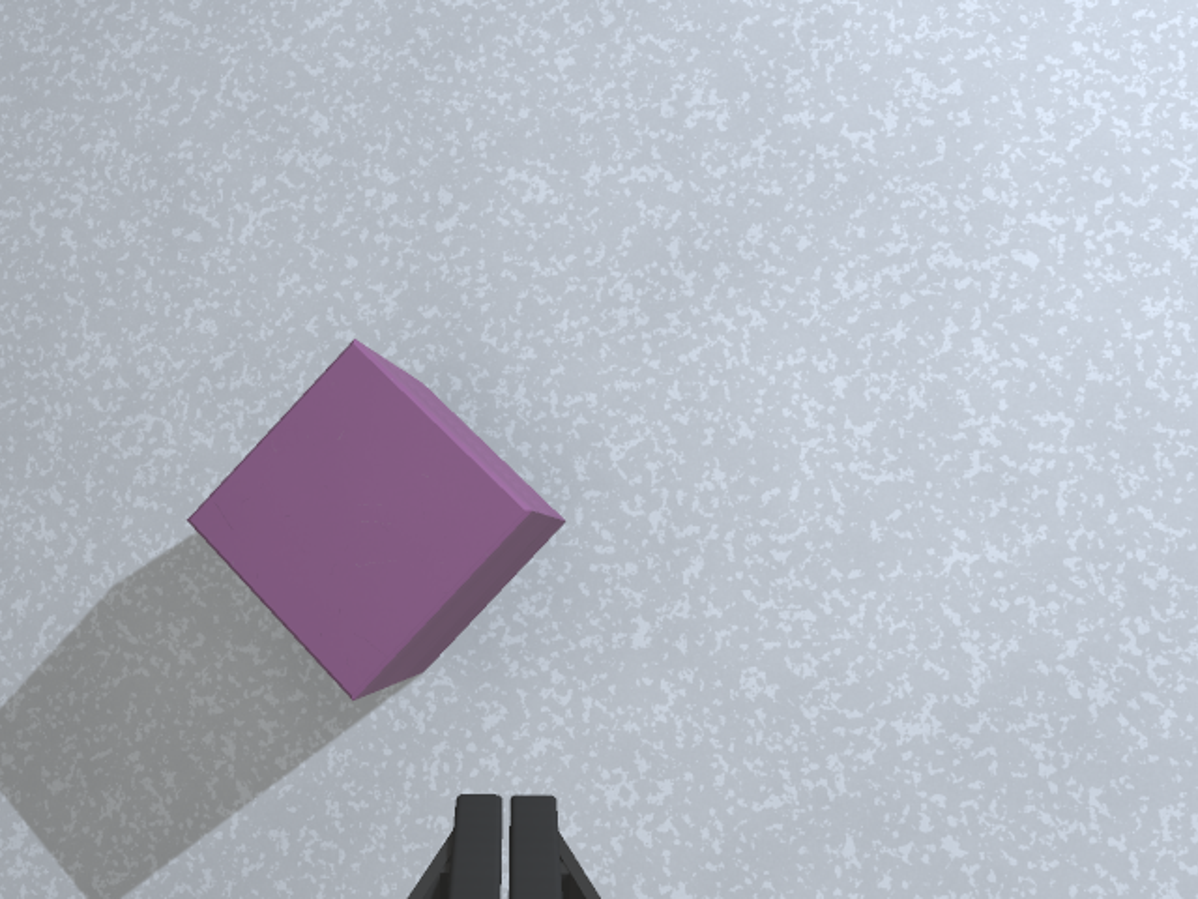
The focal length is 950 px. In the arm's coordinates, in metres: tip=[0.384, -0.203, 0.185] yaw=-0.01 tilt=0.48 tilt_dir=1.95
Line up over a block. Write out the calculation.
Block: at (373, 523)
Where the gripper would land: (591, 705)
Error right in the image: about -0.037 m
Error up in the image: about 0.041 m
Image right, in the arm's axes = (cos(yaw), sin(yaw)) = (cos(-0.01), sin(-0.01)) = (1.000, -0.010)
Image up, in the arm's axes = (-sin(yaw), cos(yaw)) = (0.010, 1.000)
Move = error right * image right + error up * image up = -0.037 * (1.000, -0.010) + 0.041 * (0.010, 1.000) = (-0.037, 0.041) m
Target = tip + move = (0.384, -0.203) + (-0.037, 0.041) = (0.347, -0.162) m
Distance to move = sqrt((-0.037)^2 + 0.041^2) = 0.055 m
Already lined up (within 0.02 m)? 0.055 >= 0.02, so no
